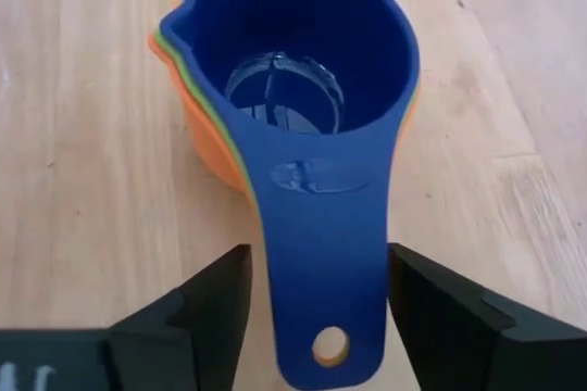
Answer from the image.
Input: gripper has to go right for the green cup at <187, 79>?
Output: no
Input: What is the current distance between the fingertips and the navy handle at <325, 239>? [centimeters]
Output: My estimate: 2.3 centimeters.
